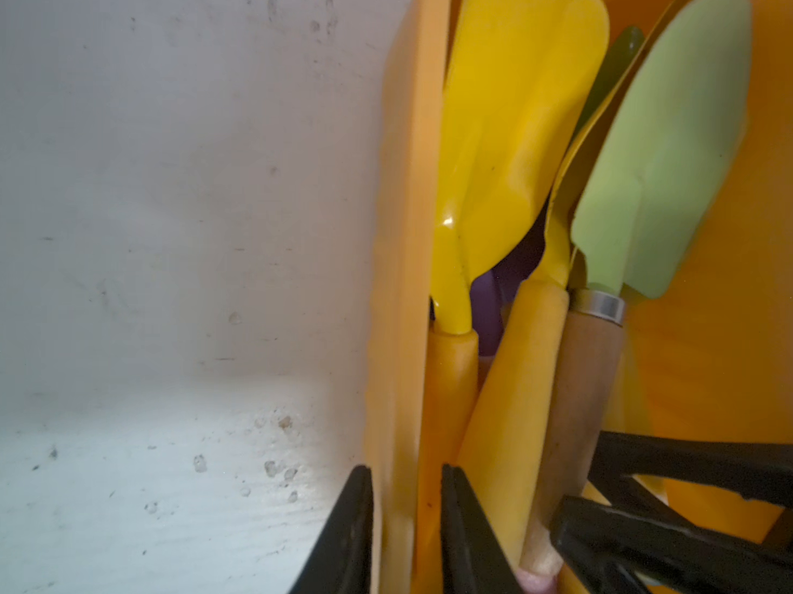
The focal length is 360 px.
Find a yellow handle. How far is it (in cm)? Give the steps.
Pixel: (499, 458)
Edge pixels: (473, 412), (545, 426)
Size in the image = √((545 - 473)² + (426 - 412)²) = 73 px
Real size ≈ 2.4 cm
Distance = focal length × real size / size in the image = 360 × 2.4 / 73 = 11.8 cm
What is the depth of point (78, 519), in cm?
10.7
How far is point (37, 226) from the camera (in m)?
0.097
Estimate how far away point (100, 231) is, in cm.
10.3
